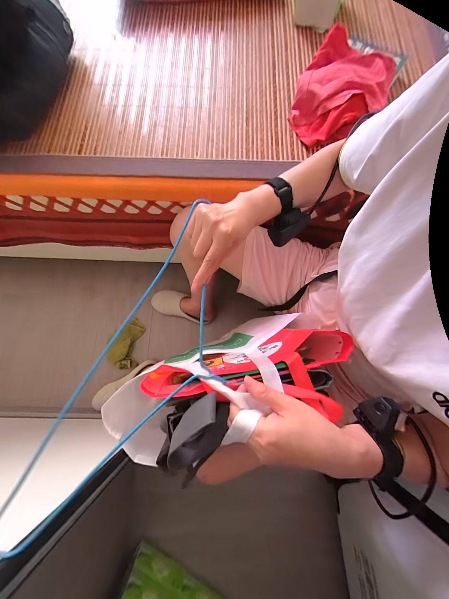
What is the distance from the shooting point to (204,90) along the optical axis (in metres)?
0.49

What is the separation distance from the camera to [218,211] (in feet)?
0.99

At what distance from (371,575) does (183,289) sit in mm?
857

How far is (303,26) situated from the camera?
0.53 metres

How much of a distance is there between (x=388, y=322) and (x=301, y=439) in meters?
0.16

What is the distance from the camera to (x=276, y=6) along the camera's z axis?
0.52m

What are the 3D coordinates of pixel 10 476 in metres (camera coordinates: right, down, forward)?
(-0.425, 0.352, 0.452)

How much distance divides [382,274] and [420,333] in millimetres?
73

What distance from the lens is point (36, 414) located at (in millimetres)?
698

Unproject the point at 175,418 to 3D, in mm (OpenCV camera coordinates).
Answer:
(-66, 161, 307)

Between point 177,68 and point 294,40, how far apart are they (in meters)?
0.28

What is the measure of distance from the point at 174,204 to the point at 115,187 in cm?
11.4

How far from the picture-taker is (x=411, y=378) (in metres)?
0.24

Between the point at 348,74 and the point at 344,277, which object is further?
the point at 348,74

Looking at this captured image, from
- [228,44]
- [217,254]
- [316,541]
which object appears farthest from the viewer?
[316,541]

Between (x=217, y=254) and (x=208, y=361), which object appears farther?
(x=208, y=361)

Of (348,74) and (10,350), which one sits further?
(10,350)

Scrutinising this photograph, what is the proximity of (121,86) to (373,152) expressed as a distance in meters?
0.54

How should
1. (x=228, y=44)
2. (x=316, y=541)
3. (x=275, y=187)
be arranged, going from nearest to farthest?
(x=275, y=187) → (x=228, y=44) → (x=316, y=541)

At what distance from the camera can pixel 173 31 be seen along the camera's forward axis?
52.4cm

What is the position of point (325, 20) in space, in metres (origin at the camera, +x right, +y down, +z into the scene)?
(0.242, -0.669, 0.545)

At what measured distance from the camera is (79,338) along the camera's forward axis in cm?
101.7

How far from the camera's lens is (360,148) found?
11.36 inches
